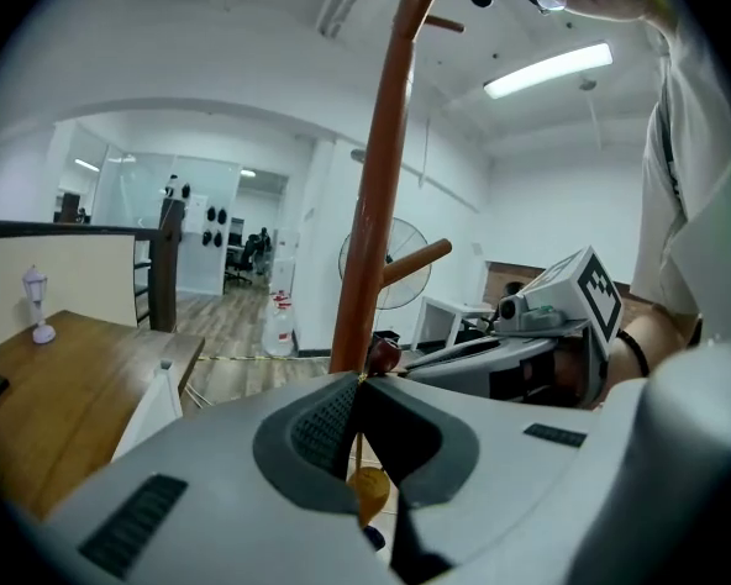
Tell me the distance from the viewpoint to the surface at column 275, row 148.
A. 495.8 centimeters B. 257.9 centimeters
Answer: B
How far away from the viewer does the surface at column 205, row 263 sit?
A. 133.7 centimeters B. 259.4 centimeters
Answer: B
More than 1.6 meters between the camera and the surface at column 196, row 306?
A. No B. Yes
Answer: B
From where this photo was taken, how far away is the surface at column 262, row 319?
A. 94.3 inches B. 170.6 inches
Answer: A
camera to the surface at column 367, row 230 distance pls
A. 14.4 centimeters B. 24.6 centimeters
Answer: A
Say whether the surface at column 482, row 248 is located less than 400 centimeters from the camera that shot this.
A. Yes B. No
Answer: A
